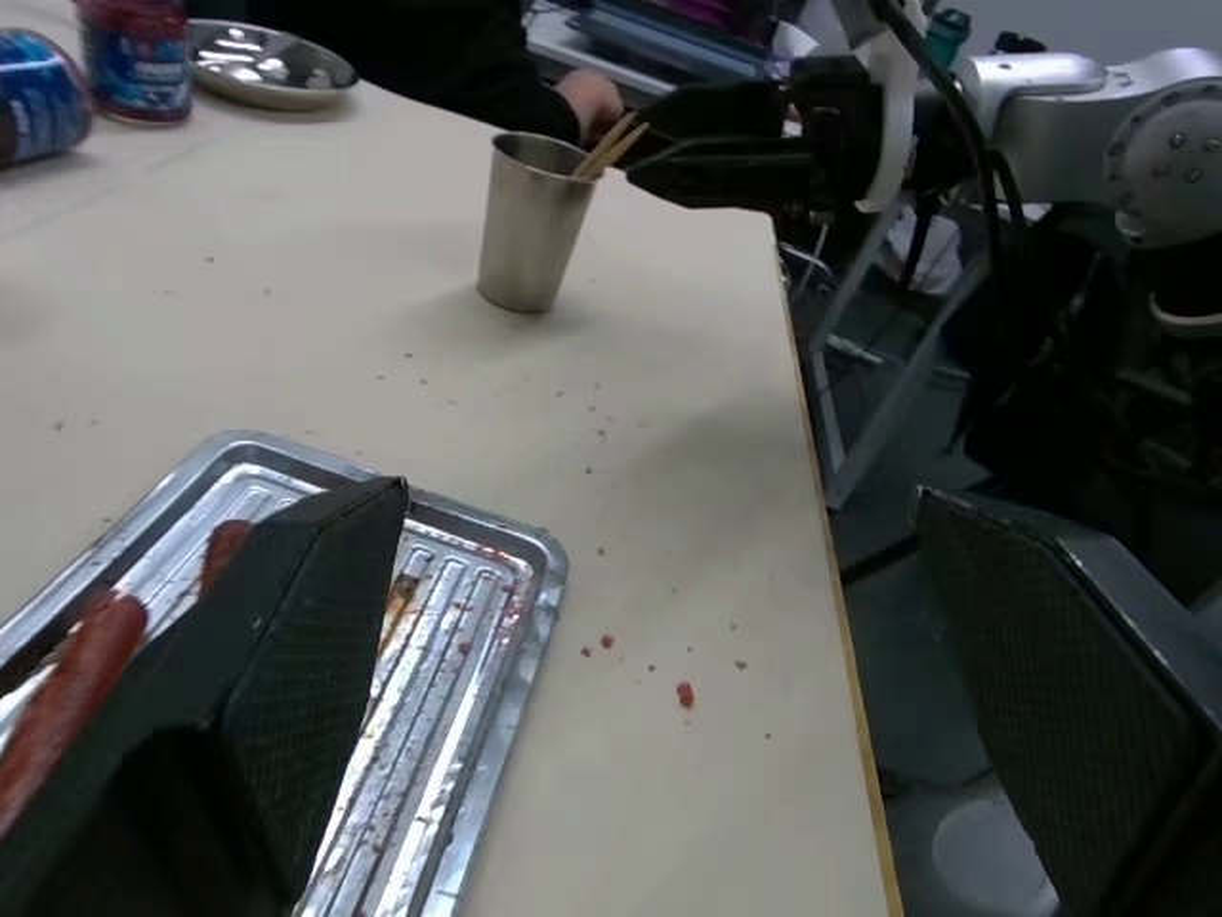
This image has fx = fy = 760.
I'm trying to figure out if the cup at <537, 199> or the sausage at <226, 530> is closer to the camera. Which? the sausage
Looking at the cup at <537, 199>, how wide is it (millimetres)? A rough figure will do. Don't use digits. fifty-one millimetres
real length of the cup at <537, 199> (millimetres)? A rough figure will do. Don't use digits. one hundred two millimetres
